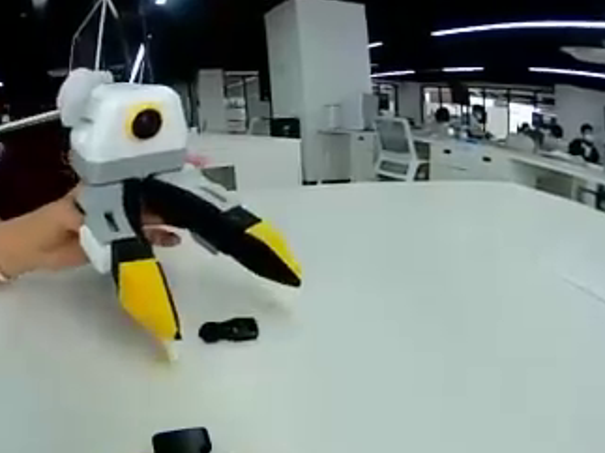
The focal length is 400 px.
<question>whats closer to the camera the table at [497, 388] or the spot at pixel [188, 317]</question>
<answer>Closer: the table at [497, 388]</answer>
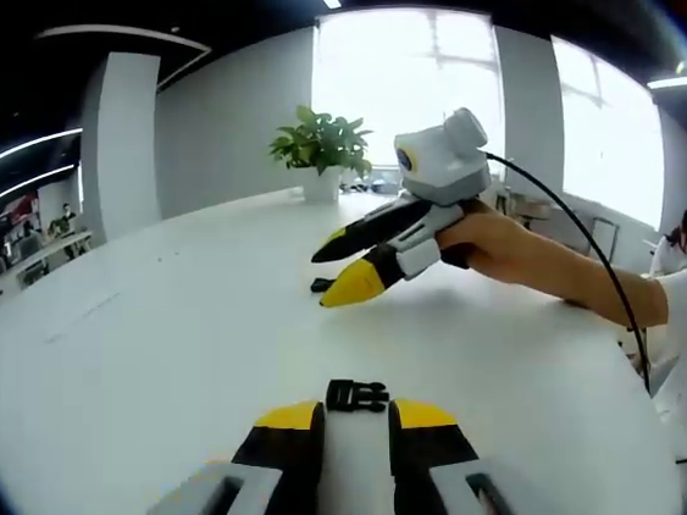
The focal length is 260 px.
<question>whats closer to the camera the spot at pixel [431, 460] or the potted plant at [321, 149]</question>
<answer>Closer: the spot at pixel [431, 460]</answer>
